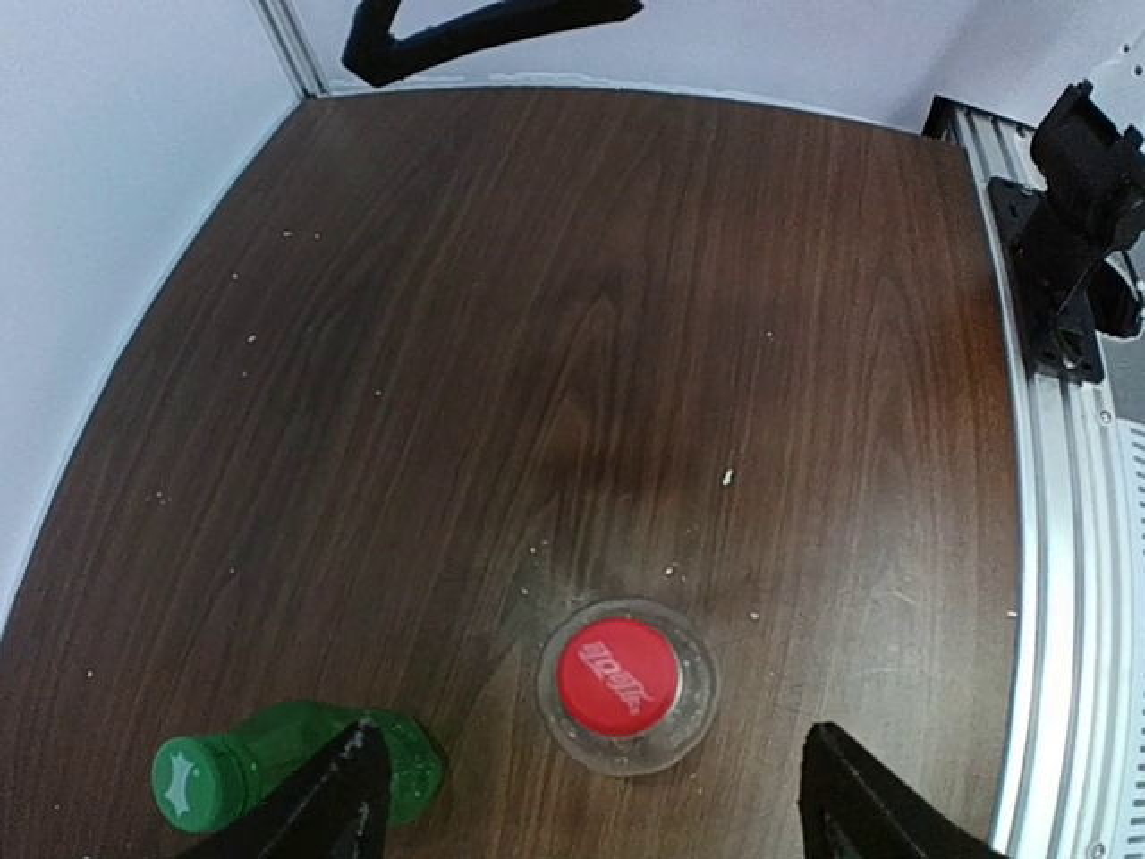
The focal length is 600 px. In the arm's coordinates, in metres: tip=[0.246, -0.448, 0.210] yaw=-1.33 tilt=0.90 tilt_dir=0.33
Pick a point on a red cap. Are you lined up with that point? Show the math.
Red cap: pixel (618, 670)
Where the gripper would land if it went straight down: (615, 751)
Gap right in the image ≈ 0.002 m
Gap up in the image ≈ 0.020 m
Image right, in the arm's axes = (cos(yaw), sin(yaw)) = (cos(-1.33), sin(-1.33)) = (0.238, -0.971)
Image up, in the arm's axes = (-sin(yaw), cos(yaw)) = (0.971, 0.238)
Move = gap right * image right + gap up * image up = 0.002 * (0.238, -0.971) + 0.020 * (0.971, 0.238) = (0.020, 0.003) m
Goal = tip + move = (0.246, -0.448) + (0.020, 0.003) = (0.266, -0.445) m
Length of the move = sqrt(0.020^2 + 0.003^2) = 0.02022 m
Lined up (within 0.02 m)? 0.02022 >= 0.02, so no
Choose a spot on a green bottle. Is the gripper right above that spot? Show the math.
Green bottle: pixel (208, 779)
Where the gripper would land if it went straight down: (615, 751)
Gap right in the image ≈ -0.114 m
Gap up in the image ≈ -0.019 m
Image right, in the arm's axes = (cos(yaw), sin(yaw)) = (cos(-1.33), sin(-1.33)) = (0.238, -0.971)
Image up, in the arm's axes = (-sin(yaw), cos(yaw)) = (0.971, 0.238)
Move = gap right * image right + gap up * image up = -0.114 * (0.238, -0.971) + (-0.019) * (0.971, 0.238) = (-0.046, 0.106) m
Goal = tip + move = (0.246, -0.448) + (-0.046, 0.106) = (0.200, -0.342) m
Length of the move = sqrt((-0.046)^2 + 0.106^2) = 0.116 m
Lined up (within 0.02 m)? 0.116 >= 0.02, so no
